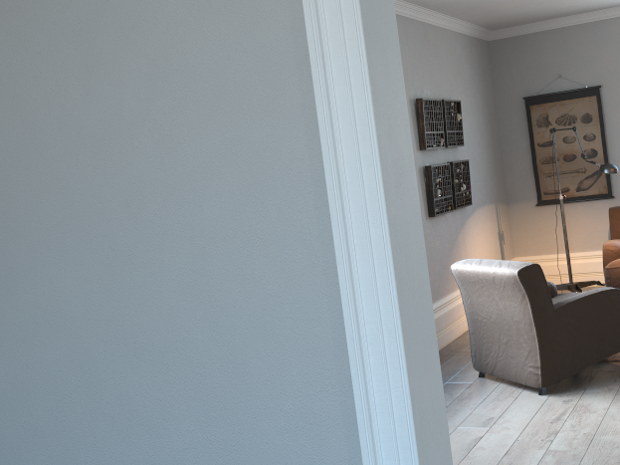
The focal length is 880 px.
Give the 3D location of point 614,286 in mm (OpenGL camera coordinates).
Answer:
(2643, -467, -7569)

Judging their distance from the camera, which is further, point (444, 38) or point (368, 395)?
point (444, 38)

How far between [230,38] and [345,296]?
27.9 inches

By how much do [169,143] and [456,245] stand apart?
5539mm

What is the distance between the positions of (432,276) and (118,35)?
4963 millimetres

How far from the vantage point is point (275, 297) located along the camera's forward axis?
7.34 feet

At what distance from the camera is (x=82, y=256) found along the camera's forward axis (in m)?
2.51

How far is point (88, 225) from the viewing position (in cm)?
249

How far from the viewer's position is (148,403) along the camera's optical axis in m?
2.46

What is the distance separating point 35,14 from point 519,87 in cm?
723

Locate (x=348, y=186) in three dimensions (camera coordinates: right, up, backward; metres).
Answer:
(0.09, 0.11, -2.09)

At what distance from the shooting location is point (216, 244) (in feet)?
7.55

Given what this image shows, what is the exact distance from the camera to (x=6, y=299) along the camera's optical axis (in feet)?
8.74

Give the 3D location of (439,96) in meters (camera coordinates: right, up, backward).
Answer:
(1.12, 1.18, -7.58)

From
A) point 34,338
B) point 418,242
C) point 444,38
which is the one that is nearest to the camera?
point 418,242

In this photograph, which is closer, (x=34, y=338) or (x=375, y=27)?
(x=375, y=27)

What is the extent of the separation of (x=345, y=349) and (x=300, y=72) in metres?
0.69

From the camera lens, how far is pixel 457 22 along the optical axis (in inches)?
317

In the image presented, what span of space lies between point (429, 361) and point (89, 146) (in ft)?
3.59

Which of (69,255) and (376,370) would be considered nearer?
(376,370)

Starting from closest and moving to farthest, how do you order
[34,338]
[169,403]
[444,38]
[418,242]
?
[418,242], [169,403], [34,338], [444,38]

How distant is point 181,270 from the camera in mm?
2361

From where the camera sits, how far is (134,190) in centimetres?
240
